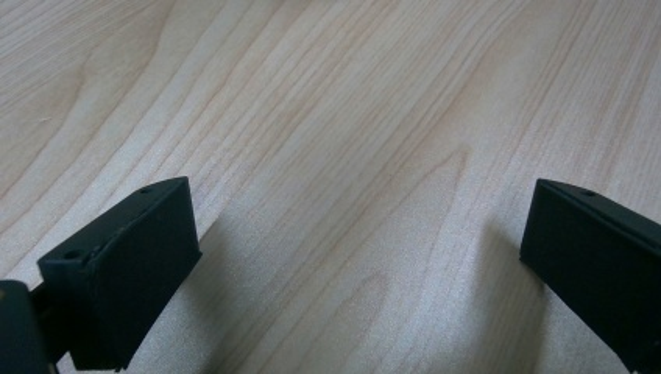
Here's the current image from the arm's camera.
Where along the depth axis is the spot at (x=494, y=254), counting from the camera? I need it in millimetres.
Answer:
96
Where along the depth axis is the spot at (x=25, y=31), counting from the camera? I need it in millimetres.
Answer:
131
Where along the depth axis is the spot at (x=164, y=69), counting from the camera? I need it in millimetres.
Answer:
124
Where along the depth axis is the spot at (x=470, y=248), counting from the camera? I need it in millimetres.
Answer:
97
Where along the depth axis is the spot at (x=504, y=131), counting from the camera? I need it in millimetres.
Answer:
113
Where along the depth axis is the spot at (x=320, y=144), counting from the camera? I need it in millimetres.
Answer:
111
